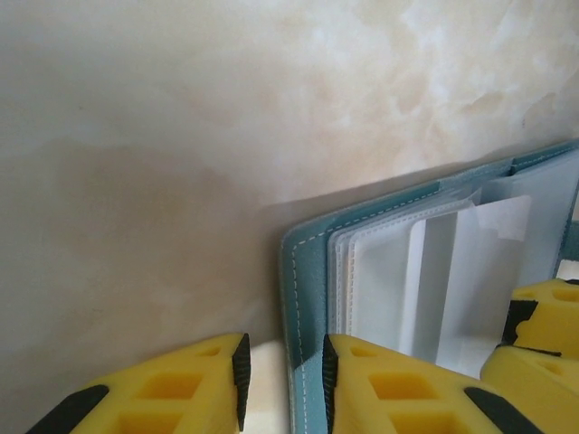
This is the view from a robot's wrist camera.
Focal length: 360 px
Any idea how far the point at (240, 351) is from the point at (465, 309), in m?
0.090

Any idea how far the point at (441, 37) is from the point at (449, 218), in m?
0.052

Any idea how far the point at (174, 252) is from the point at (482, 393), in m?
0.064

